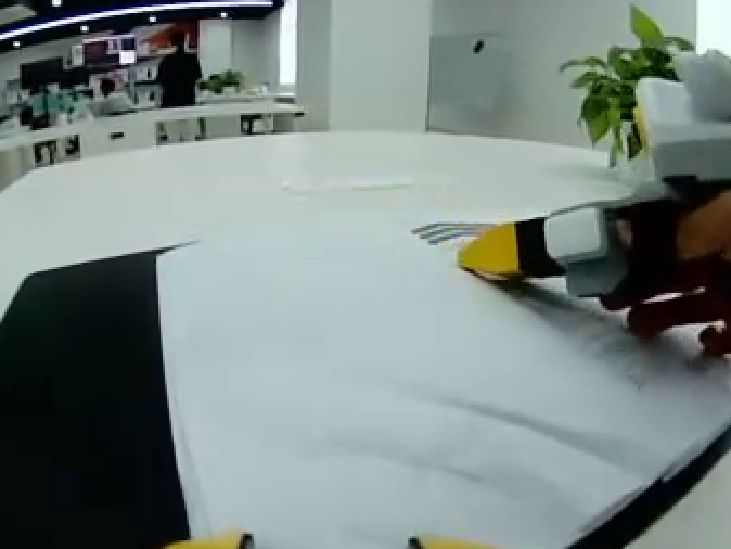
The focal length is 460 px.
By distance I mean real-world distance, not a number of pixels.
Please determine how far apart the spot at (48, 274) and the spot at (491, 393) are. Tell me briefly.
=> ~31.3 cm
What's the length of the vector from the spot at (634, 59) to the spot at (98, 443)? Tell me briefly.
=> Best guess: 98.8 cm.
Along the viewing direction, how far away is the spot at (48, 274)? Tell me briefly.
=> Depth: 28.4 cm.
